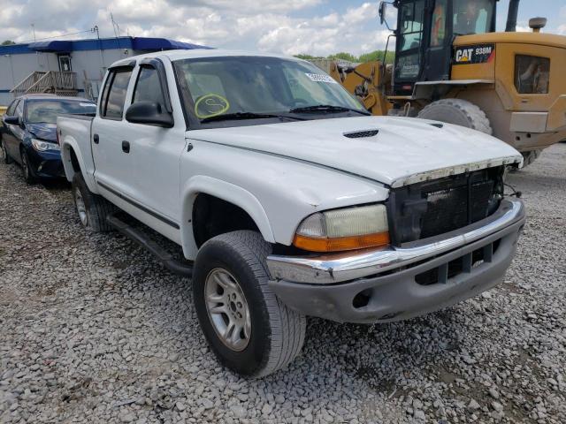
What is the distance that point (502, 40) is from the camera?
6707 millimetres

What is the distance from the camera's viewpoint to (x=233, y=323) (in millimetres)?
2561

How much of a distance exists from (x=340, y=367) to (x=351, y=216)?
45.3 inches

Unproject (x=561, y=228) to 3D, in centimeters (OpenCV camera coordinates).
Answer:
(328, 19, 513)

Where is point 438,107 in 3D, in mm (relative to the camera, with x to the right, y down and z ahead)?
(2616, -1766, 7328)

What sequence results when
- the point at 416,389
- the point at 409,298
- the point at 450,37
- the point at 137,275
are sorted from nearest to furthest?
the point at 409,298 → the point at 416,389 → the point at 137,275 → the point at 450,37

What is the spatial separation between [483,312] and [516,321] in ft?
0.73

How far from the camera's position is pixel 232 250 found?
2.32 metres

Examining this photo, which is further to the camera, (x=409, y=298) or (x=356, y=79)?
(x=356, y=79)

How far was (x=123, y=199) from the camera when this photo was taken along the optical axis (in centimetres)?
394

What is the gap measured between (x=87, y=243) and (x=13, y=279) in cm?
99

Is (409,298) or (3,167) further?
(3,167)

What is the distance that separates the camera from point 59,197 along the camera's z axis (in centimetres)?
712

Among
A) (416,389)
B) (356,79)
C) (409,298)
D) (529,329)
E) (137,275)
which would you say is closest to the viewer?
(409,298)

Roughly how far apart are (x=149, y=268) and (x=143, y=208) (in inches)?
33.7

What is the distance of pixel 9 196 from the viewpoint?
7.27m

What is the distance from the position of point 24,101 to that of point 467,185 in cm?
901

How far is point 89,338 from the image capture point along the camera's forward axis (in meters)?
3.00

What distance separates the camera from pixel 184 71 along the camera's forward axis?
3248 millimetres

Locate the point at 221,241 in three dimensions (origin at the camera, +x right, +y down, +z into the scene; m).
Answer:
(-0.34, 0.16, 2.41)

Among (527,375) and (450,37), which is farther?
(450,37)

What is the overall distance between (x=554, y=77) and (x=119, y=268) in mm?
6613

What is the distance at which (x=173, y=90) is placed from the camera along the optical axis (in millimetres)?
3123
